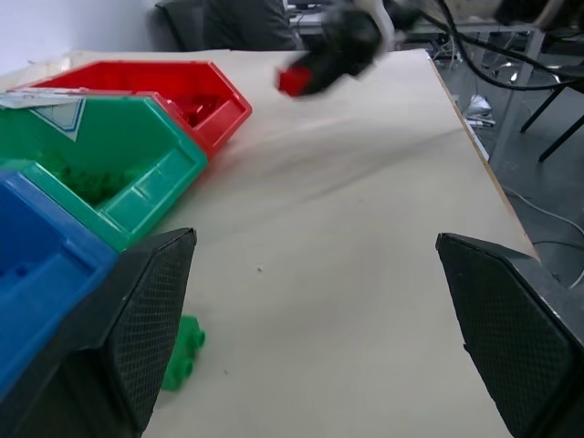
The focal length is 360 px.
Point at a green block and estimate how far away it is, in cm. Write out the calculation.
Position in the image: (189, 341)
Endpoints: (175, 390), (196, 318)
Size in the image = √((196 − 175)² + (390 − 318)²) = 75 px
Actual size ≈ 3.2 cm
Depth = focal length × actual size / size in the image = 360 × 3.2 / 75 = 15.4 cm
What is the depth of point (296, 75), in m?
0.32
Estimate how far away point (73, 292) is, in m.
0.17
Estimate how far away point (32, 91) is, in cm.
29.0
